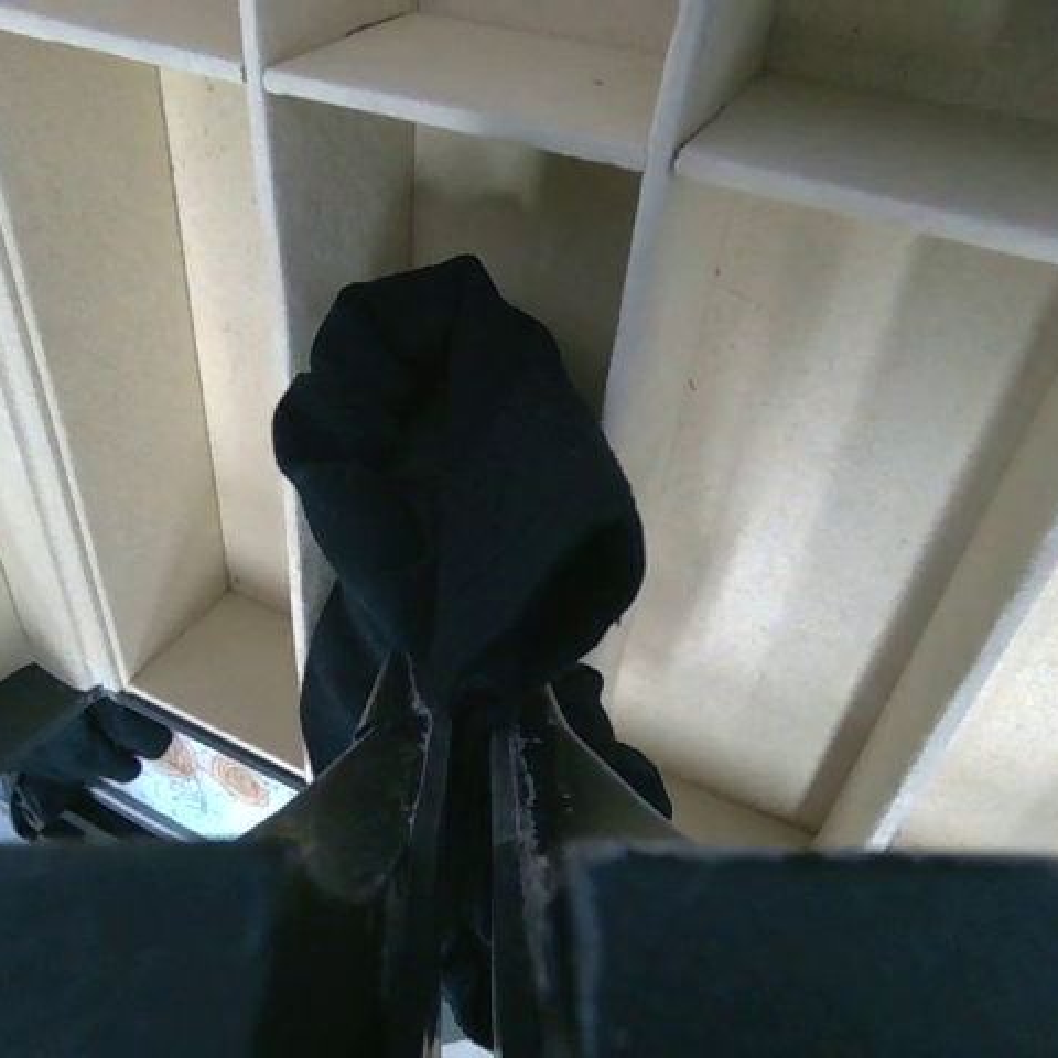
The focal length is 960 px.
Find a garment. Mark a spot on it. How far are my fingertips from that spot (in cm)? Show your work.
Where the fingertips would meet: at (473, 657), depth ~ 14.9 cm
Garment: at (446, 461), depth ~ 12.6 cm
Forward = object depth - fingertip depth = 12.6 - 14.9 = -2.3 cm
Right of the fingertips ~ -0.3 cm
Down from the fingertips ~ -2.9 cm
Distance = sqrt(forward**2 + right**2 + down**2) = sqrt((-2.3)**2 + (-0.3)**2 + (-2.9)**2) = 3.7 cm
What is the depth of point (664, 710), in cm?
23.4
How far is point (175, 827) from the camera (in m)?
0.41
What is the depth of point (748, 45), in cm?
12.3
